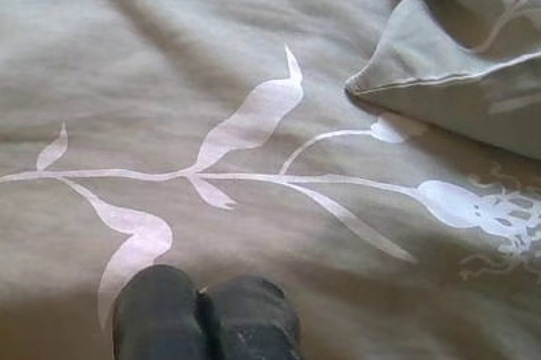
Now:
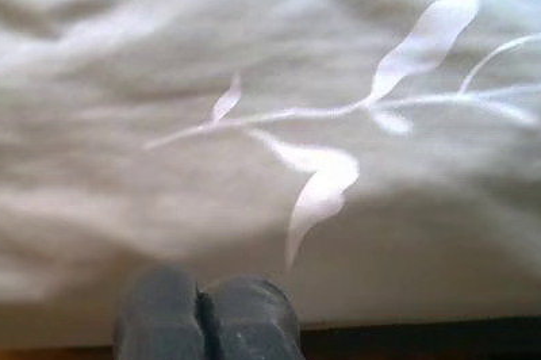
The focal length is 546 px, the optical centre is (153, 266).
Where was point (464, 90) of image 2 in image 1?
[283, 172]
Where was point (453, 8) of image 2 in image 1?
[280, 92]
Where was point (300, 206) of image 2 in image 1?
[112, 269]
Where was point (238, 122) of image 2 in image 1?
[61, 175]
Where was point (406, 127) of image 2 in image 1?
[224, 202]
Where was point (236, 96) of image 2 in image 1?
[61, 148]
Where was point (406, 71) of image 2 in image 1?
[231, 146]
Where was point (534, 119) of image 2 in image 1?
[344, 211]
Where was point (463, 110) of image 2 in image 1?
[280, 192]
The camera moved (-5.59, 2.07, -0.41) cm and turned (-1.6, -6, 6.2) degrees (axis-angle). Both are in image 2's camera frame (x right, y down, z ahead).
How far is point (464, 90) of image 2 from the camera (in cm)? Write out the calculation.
Match in image 1: (283, 172)
Lens distortion: too large to triangulate
Depth by eye ≈ 22.0 cm
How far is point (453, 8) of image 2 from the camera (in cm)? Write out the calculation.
Match in image 1: (280, 92)
Lens distortion: too large to triangulate
Depth by eye ≈ 22.1 cm
